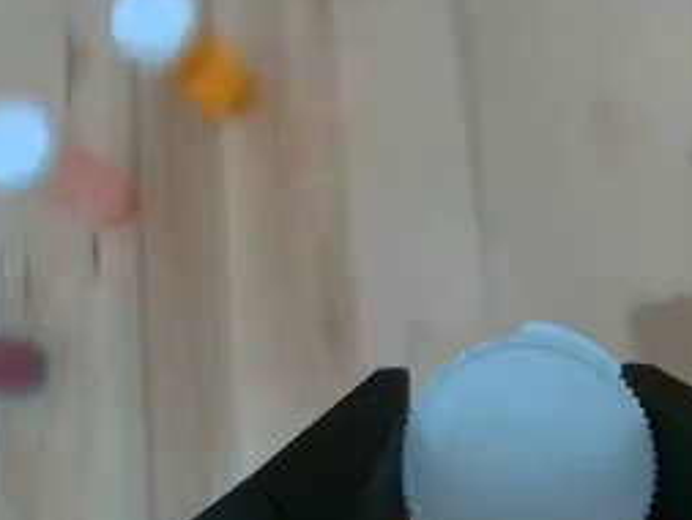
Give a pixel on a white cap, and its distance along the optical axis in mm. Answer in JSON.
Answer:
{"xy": [529, 455], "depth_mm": 86}

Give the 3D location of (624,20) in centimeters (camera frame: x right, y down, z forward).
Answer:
(9.7, -8.3, 29.9)

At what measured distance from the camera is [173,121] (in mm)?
330

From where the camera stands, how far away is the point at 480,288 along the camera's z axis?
0.292 metres

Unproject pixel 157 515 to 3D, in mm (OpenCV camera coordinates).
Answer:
(-62, 85, 302)

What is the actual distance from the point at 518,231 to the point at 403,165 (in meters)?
0.046

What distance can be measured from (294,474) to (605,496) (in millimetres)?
31

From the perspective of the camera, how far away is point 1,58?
13.87 inches

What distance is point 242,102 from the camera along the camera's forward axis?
32.1 centimetres

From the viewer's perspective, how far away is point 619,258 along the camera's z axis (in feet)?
0.931

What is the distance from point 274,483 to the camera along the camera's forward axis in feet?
0.247

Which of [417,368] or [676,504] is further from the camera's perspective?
[417,368]

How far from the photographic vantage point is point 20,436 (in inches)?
12.55

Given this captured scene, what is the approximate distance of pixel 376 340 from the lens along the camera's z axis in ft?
0.972

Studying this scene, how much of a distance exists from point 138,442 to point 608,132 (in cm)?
19.1

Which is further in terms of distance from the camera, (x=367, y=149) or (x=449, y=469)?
(x=367, y=149)

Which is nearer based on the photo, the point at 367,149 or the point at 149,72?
the point at 367,149

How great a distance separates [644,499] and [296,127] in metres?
0.248
